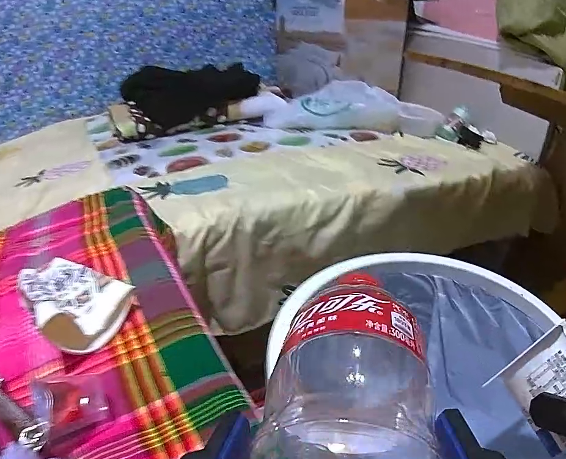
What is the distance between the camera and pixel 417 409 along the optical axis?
0.097 m

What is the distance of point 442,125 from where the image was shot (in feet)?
3.596

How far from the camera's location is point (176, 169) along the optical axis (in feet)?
2.402

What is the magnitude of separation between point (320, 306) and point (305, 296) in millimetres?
122

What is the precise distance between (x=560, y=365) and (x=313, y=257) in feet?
1.619

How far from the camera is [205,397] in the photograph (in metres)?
0.190

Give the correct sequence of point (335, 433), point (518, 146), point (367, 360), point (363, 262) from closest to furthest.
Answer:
point (335, 433)
point (367, 360)
point (363, 262)
point (518, 146)

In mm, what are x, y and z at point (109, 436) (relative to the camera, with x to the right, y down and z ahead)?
(-98, 102, 164)

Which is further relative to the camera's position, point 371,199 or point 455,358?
point 371,199

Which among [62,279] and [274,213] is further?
[274,213]

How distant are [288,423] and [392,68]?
137.4cm

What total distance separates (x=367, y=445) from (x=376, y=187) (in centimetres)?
61.9

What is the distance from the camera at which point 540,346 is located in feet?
0.493

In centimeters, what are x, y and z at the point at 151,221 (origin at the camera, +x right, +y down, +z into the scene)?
(-13.9, -1.4, 38.3)

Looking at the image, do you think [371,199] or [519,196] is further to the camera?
[519,196]

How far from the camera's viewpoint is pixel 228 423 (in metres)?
0.096

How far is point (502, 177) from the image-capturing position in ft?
2.620

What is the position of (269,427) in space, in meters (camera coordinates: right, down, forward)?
(-0.005, 0.057, 0.099)

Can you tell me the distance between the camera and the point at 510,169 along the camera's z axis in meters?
0.831

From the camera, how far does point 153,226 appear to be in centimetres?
37.5

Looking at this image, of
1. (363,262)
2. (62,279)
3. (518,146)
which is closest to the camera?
(62,279)

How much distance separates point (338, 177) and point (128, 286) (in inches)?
20.23

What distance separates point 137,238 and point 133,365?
0.158 m
